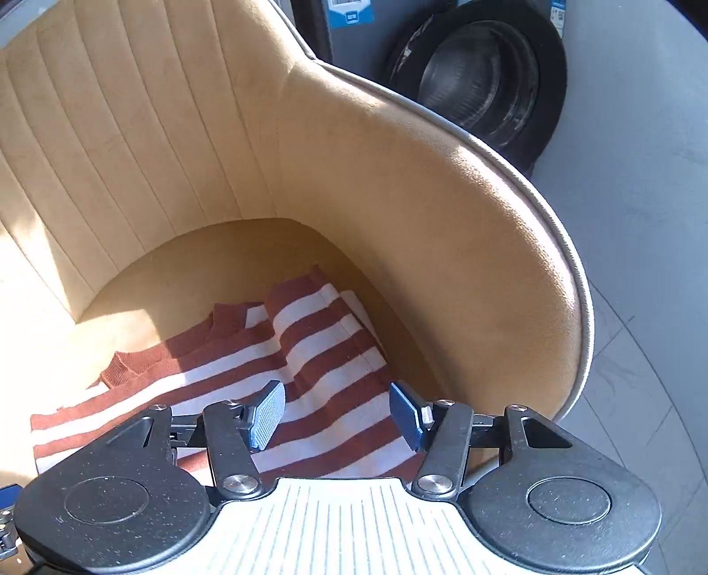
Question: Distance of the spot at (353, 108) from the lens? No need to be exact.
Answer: 196 millimeters

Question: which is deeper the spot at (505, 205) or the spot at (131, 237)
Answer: The spot at (131, 237)

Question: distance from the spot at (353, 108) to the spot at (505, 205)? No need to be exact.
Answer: 125 millimeters

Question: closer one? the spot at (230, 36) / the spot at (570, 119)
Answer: The spot at (230, 36)

